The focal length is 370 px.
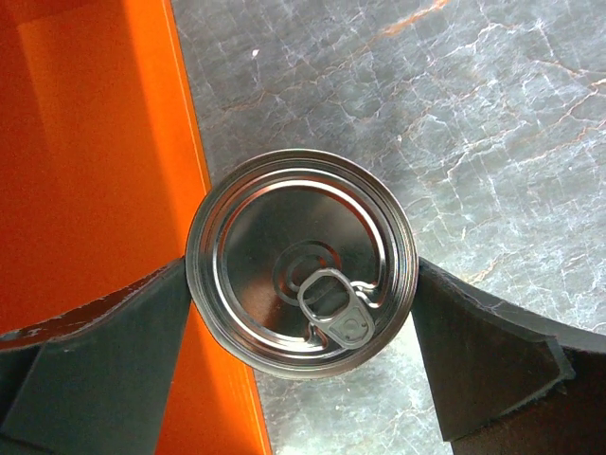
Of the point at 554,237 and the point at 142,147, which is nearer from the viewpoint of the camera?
the point at 554,237

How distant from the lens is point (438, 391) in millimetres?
117

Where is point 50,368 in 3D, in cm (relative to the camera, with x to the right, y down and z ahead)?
(-4.5, 2.5, 6.6)

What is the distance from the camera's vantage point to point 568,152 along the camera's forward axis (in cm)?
21.8

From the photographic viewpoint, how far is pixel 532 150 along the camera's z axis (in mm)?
220

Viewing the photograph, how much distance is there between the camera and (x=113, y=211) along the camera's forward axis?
253 mm

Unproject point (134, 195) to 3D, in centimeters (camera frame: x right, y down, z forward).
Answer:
(-11.4, -2.2, 25.0)

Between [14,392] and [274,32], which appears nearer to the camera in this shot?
[14,392]

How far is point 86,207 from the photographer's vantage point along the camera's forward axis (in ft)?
0.837

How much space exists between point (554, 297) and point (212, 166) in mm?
234

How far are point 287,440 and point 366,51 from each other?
268 millimetres

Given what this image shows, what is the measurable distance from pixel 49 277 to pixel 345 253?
23.8cm

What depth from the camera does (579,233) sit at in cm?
22.2

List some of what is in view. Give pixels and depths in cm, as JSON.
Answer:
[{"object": "silver-topped can", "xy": [283, 236], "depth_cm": 13.8}, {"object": "counter", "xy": [502, 171], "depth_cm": 22.4}]

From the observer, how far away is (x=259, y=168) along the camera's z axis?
13.4 centimetres

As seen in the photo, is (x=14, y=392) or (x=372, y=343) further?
(x=372, y=343)

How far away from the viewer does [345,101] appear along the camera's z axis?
23.2cm
